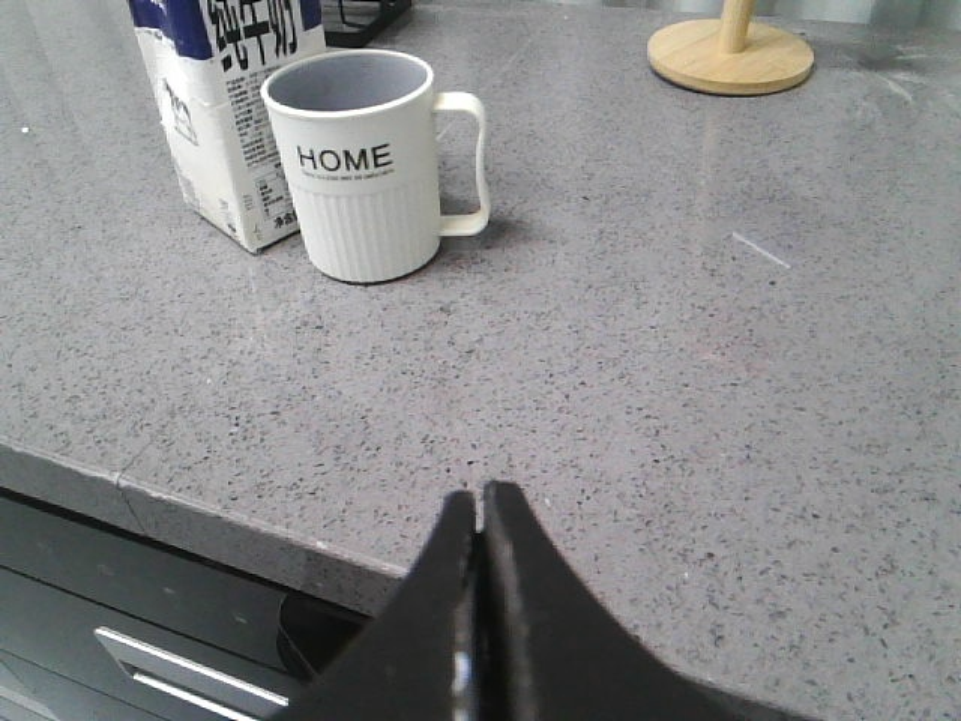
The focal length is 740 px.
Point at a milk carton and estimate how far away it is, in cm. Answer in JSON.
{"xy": [207, 51], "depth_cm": 34.6}
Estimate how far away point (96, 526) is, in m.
0.348
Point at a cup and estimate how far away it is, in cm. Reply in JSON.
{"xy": [368, 116], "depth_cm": 33.1}
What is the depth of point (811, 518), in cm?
27.2
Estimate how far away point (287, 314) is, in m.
0.377
